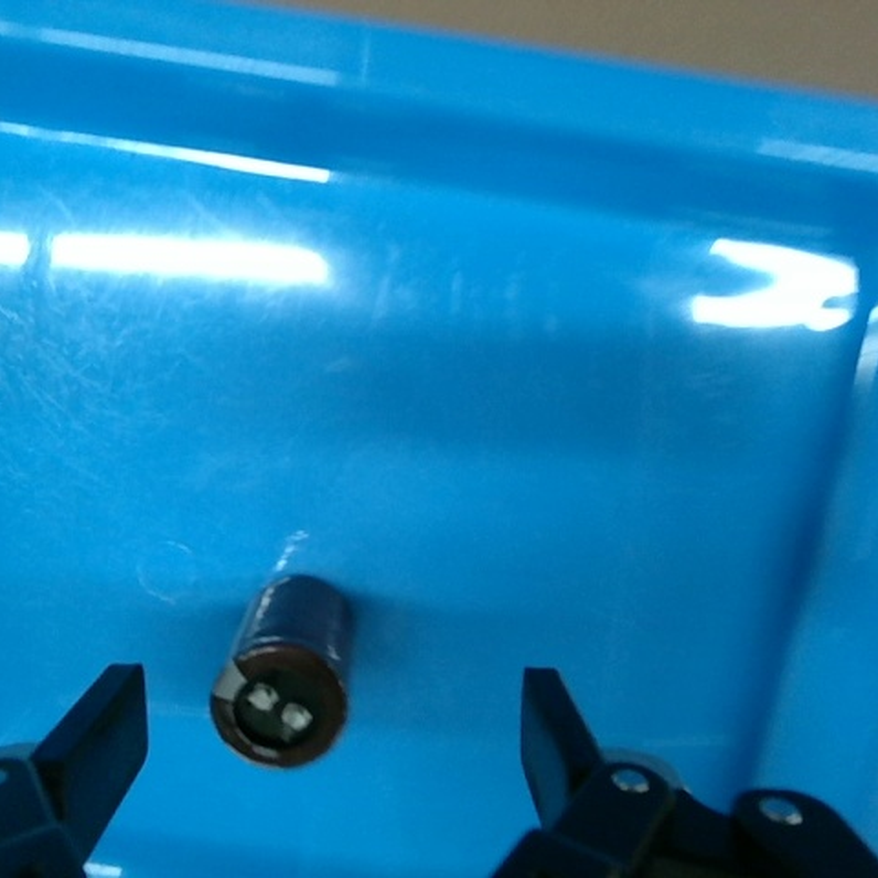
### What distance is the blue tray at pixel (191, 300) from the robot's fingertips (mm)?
106 millimeters

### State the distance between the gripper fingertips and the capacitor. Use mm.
18 millimeters

